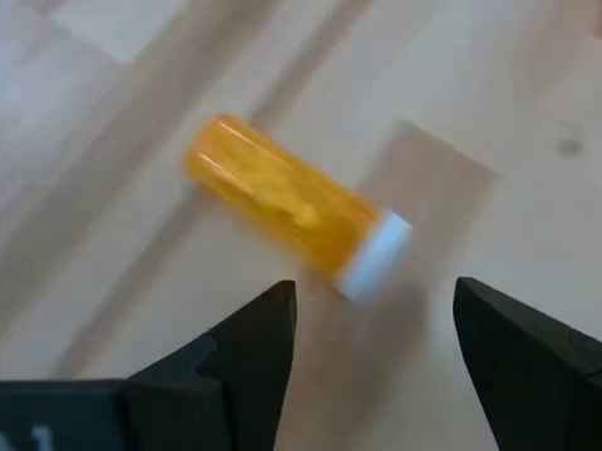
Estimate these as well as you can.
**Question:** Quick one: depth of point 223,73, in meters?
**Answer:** 0.145 meters.

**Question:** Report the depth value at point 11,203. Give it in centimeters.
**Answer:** 13.4 centimeters.

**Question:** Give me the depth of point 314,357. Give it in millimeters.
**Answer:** 121 millimeters.

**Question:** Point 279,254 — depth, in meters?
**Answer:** 0.129 meters.

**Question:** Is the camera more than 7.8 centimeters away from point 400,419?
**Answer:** Yes.

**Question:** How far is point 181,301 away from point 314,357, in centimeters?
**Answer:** 4.4 centimeters.

